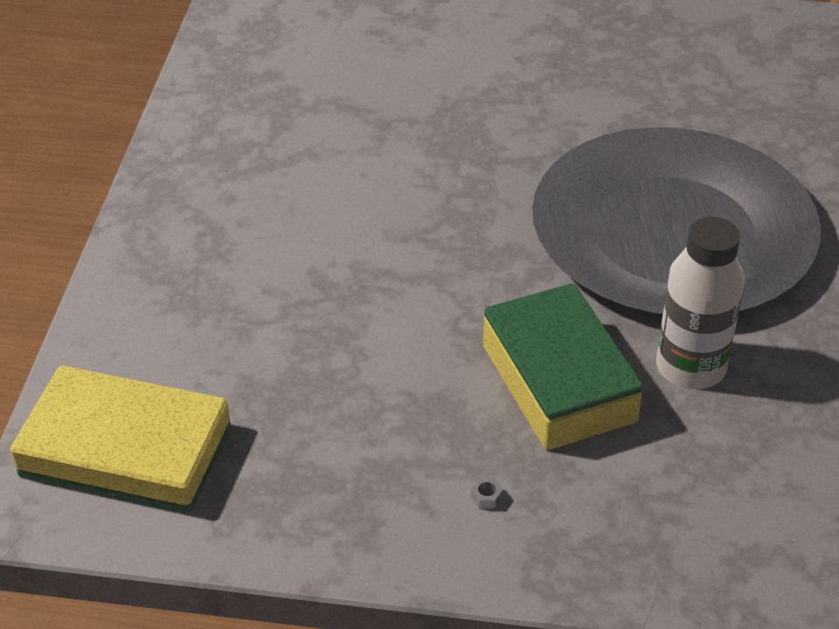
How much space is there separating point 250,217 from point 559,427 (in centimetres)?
29.5

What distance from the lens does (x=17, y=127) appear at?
2.285 meters

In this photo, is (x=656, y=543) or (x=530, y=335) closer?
(x=656, y=543)

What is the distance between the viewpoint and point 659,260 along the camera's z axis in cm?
105.8

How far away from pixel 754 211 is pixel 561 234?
0.141 meters

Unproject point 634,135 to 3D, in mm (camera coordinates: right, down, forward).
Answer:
(157, -130, 1137)

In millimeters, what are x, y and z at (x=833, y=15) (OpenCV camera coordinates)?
(338, -245, 1275)

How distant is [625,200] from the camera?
3.619 feet

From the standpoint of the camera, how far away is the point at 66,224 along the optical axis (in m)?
2.132

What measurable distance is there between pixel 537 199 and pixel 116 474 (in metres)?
0.360

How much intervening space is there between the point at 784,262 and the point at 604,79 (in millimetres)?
246

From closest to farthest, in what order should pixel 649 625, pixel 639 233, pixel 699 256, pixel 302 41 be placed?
1. pixel 649 625
2. pixel 699 256
3. pixel 639 233
4. pixel 302 41

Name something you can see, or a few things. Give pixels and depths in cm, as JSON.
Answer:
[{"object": "plate", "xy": [650, 206], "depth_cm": 109.8}, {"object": "sponge", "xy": [561, 366], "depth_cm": 94.6}]

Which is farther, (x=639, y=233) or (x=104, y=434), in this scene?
(x=639, y=233)

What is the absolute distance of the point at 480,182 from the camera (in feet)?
3.687

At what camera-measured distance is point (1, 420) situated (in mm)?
1879

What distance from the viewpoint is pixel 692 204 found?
110.0 centimetres

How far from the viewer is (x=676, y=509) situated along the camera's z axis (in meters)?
0.912
